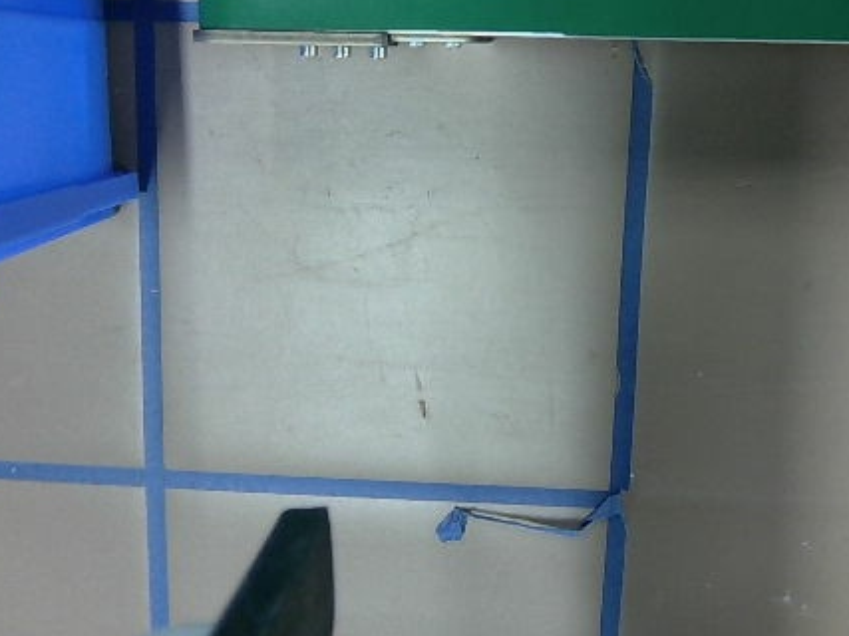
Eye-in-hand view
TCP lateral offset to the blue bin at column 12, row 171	226 millimeters left
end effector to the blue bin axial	208 millimeters
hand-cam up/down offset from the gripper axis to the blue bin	43 millimeters up
